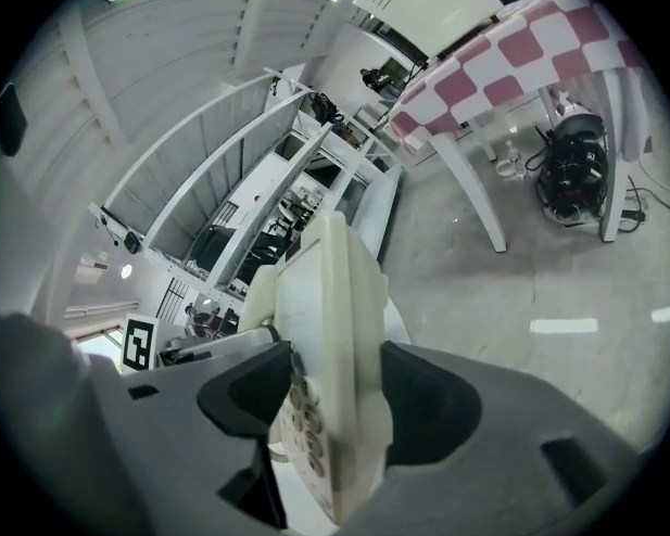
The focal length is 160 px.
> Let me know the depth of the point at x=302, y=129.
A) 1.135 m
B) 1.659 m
B)
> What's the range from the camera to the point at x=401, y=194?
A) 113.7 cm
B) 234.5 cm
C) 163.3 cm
C)
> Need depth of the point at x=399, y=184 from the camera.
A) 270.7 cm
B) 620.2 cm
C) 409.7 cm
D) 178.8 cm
D)
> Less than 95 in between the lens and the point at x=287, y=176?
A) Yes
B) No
A)
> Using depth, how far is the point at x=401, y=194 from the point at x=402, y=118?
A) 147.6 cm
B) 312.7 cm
A)
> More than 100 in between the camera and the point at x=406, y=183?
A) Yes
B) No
B)
